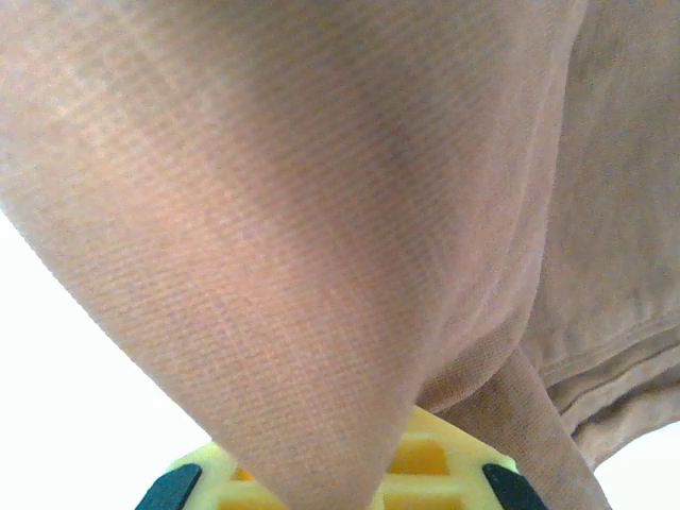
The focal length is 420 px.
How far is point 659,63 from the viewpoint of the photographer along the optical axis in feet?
0.342

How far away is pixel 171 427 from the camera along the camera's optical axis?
0.140m

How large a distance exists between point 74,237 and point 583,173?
0.400 feet

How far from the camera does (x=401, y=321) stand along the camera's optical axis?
0.212 ft

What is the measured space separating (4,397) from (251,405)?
11.6cm

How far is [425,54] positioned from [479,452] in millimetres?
63

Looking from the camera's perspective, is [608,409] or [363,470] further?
[608,409]

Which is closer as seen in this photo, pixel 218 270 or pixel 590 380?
pixel 218 270

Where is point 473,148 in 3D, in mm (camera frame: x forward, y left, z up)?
(64, -21, 17)

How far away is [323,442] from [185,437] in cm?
10.0

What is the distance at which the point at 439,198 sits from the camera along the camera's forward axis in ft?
0.207

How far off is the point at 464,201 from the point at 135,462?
0.467ft

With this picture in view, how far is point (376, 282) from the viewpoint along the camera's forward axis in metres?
0.062

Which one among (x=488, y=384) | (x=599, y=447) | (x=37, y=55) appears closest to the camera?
(x=37, y=55)

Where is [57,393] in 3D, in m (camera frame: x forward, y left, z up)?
(0.131, 0.089, -0.042)

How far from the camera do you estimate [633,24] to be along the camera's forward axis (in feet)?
0.325

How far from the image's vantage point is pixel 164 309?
5.8 centimetres

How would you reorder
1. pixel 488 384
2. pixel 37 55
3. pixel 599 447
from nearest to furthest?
pixel 37 55, pixel 488 384, pixel 599 447

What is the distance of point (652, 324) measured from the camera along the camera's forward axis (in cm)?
12.9

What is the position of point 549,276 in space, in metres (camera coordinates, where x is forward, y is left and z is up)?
(0.123, -0.062, -0.005)

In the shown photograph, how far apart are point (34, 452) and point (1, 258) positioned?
0.066m

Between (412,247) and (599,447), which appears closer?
(412,247)

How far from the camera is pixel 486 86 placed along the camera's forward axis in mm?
62
